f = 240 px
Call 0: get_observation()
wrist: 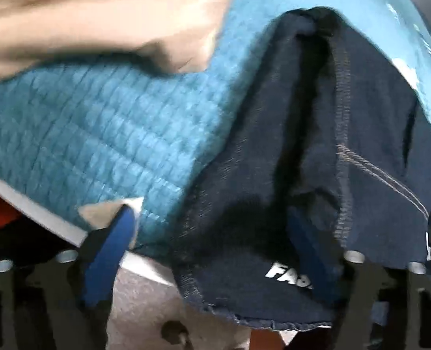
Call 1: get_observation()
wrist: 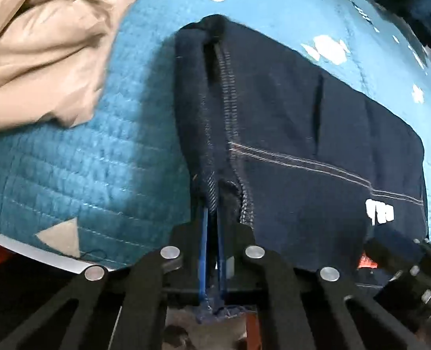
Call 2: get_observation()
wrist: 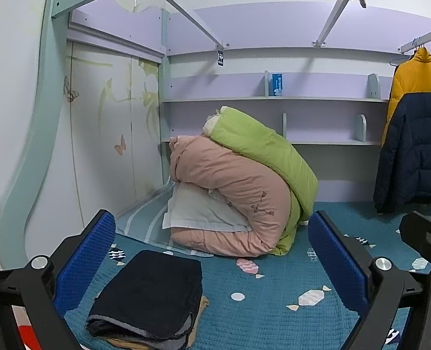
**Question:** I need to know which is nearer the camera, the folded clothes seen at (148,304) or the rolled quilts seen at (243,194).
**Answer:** the folded clothes

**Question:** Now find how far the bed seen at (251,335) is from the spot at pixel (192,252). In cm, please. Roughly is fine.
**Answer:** 47 centimeters

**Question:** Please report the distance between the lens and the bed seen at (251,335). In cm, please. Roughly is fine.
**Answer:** 54 centimeters

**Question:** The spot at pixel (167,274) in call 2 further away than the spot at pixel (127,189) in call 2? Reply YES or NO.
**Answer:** NO

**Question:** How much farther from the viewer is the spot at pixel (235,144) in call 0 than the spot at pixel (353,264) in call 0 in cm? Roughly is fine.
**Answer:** 6 centimeters

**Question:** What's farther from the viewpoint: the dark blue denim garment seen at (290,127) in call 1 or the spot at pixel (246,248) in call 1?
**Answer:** the dark blue denim garment seen at (290,127) in call 1

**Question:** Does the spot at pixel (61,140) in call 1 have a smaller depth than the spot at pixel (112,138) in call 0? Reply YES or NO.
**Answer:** NO

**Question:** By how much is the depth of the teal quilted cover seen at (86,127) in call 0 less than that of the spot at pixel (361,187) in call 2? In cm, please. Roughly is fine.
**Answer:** 119 centimeters

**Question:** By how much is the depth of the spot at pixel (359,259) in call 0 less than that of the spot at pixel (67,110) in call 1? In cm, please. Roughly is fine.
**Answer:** 5 centimeters

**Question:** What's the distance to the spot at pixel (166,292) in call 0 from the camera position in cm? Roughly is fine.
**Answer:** 51 centimeters

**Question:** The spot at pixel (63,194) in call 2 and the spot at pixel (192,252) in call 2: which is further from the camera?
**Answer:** the spot at pixel (192,252) in call 2

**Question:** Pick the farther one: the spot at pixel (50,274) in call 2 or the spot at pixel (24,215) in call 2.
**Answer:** the spot at pixel (24,215) in call 2

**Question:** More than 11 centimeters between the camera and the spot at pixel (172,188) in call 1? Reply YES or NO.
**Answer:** YES

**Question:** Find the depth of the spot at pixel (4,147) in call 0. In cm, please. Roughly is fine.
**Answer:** 10 centimeters

